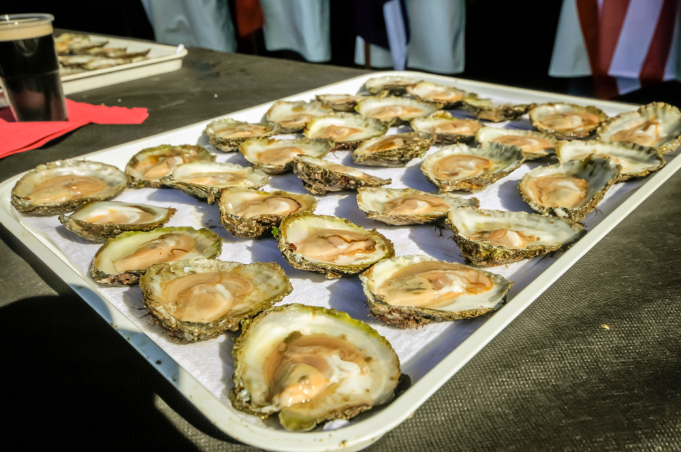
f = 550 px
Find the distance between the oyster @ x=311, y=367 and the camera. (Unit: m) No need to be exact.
Roughly 0.27 m.
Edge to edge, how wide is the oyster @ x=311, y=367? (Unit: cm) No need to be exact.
Maybe 8 cm.
